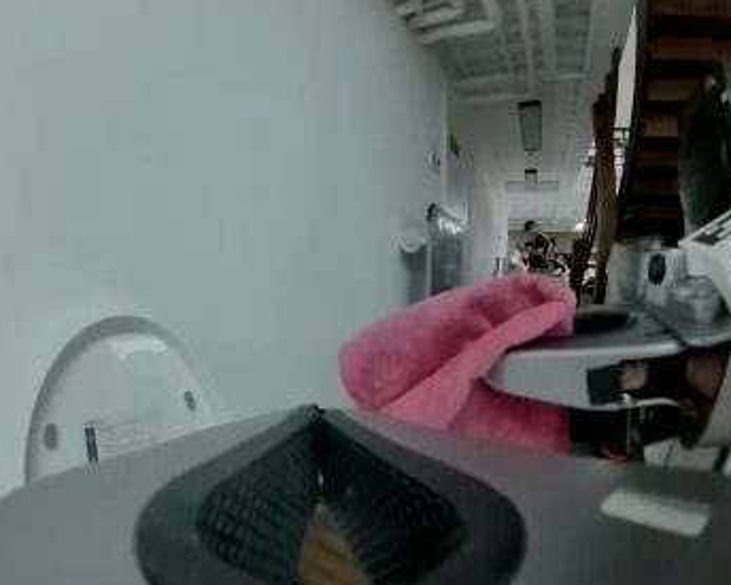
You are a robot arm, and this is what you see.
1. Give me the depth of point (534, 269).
~5.047 m
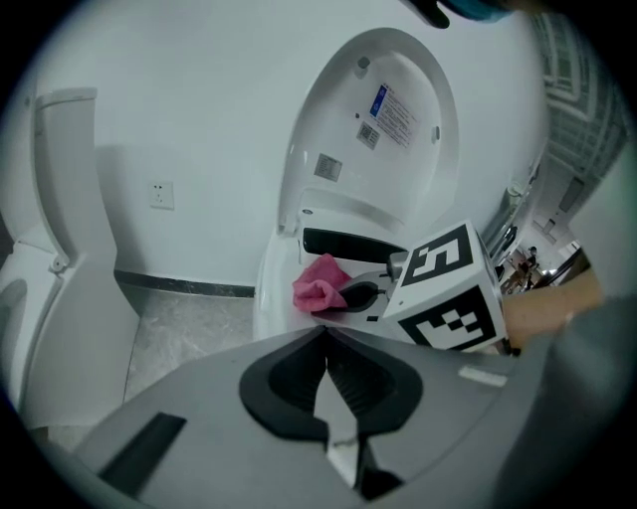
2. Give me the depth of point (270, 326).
~0.189 m
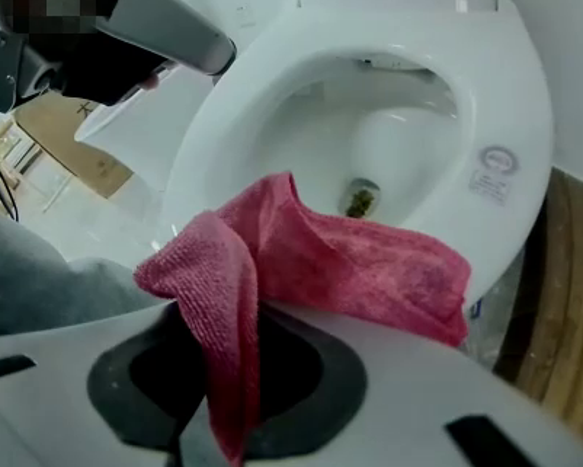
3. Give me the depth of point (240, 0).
~0.459 m
